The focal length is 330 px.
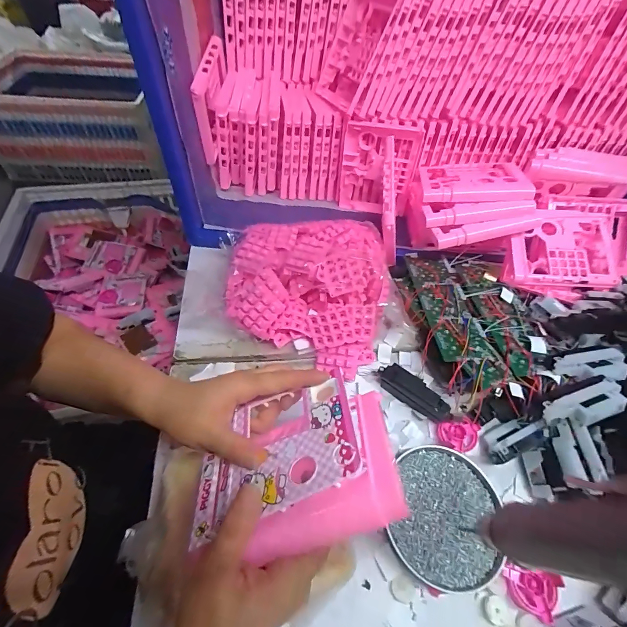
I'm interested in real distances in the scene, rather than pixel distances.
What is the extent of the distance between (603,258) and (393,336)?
15.38 inches

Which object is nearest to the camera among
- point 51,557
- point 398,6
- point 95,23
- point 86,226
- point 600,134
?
point 51,557

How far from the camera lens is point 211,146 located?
57.8 cm

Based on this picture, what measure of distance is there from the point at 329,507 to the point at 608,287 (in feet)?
1.818

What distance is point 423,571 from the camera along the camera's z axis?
0.333 metres

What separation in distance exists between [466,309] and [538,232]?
0.187 metres

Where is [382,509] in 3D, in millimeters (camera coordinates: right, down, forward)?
(43, 122, 205)

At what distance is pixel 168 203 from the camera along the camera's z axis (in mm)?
1203

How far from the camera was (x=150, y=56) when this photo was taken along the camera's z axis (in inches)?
15.32

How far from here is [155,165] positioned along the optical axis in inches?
67.31

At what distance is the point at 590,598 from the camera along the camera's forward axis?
1.132 ft

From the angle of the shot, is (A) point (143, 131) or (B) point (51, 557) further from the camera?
(A) point (143, 131)

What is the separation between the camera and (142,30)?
1.193ft

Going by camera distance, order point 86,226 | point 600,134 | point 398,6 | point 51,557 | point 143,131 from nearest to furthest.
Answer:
point 51,557 < point 398,6 < point 600,134 < point 86,226 < point 143,131

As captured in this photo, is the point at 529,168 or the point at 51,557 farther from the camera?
the point at 529,168

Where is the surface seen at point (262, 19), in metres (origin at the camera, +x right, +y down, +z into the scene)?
(-0.088, -0.509, 0.569)

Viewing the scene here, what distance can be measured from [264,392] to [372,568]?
23.1 cm

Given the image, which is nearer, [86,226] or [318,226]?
[318,226]

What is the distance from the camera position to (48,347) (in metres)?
0.349

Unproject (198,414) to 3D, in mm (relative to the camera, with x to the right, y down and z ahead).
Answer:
(-103, 90, 293)

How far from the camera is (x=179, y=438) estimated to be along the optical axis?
0.950 ft

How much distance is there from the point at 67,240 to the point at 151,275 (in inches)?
12.48

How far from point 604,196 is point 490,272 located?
25.2 cm
